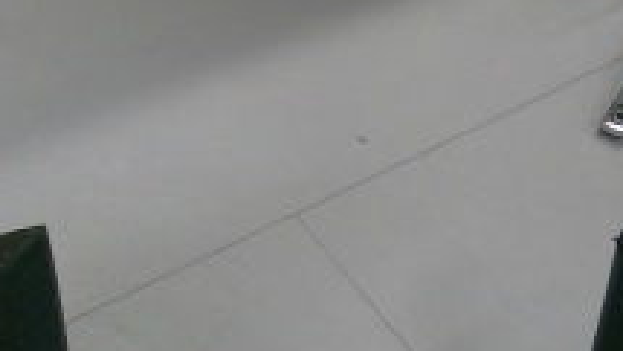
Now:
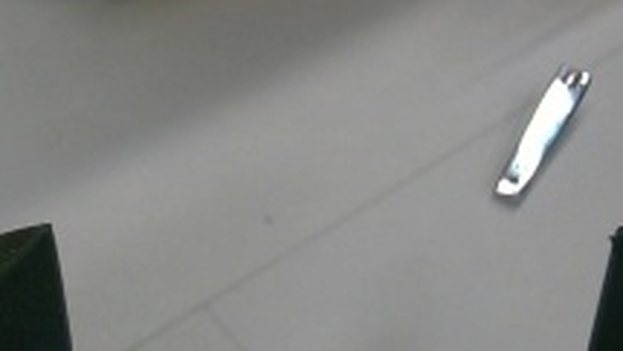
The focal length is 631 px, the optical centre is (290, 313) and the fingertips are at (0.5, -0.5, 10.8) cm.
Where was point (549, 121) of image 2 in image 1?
out of view
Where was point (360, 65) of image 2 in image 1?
[456, 3]
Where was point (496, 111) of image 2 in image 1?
[601, 53]
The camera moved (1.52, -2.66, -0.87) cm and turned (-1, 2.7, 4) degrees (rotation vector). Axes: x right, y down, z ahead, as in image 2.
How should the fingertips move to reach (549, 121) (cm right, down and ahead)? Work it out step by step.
Same point in image 1: out of view, so can't triangulate
Depth ≈ 21.2 cm
Right of the camera = (x - centre x) × depth / focal length = (549 - 290) × 21.2 / 631 = 8.7 cm
Down from the camera = (y - centre y) × depth / focal length = (121 - 313) × 21.2 / 631 = -6.5 cm
Offset = (right, down, depth) - fingertips = (8.7, -6.5, 21.2) - (0.5, -0.5, 10.8) = (8.2, -6.0, 10.4) cm
If I closed now, would that point be between the fingertips? no
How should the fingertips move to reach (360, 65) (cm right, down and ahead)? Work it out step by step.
Same point in image 1: (456, 3)
Lens distortion: small
With the camera's turn undone = (456, 3) rotated by (1, -2.7, -4) degrees = (404, -17)
Disparity in y = -17 - 65 = -82 px
Pixels from centre = -17 - 313 = -330 px
Depth = (focal length × move down - pixels from centre × move ahead) / disparity = (631 × (-2.66) - (-330) × (-0.87)) / (-82) = (-1678.46 - 287.1) / (-82) = -1965.56 / (-82) = 24.0 cm
Right of the camera = (x - centre x) × depth / focal length = (360 - 290) × 24.0 / 631 = 2.7 cm
Down from the camera = (y - centre y) × depth / focal length = (65 - 313) × 24.0 / 631 = -9.4 cm
Offset = (right, down, depth) - fingertips = (2.7, -9.4, 24.0) - (0.5, -0.5, 10.8) = (2.2, -8.9, 13.2) cm
If I closed now, would that point be between the fingertips? no
